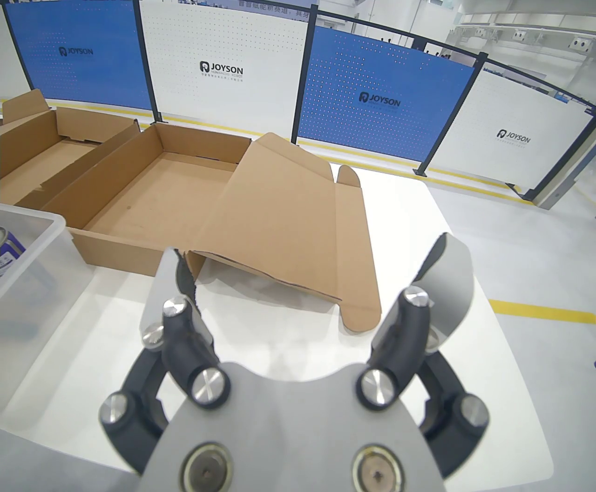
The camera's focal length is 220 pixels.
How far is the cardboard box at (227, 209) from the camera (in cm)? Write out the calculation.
Physical size ~ 48.1 cm
Endpoints: (84, 173), (370, 246)
Size in pixels = sqrt((370 - 84)**2 + (246 - 173)**2) = 295 px
Depth = focal length * physical size / size in pixels = 220 * 48.1 / 295 = 35.9 cm
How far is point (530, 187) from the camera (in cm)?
246.4
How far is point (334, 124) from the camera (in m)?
2.29
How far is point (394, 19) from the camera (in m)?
2.18
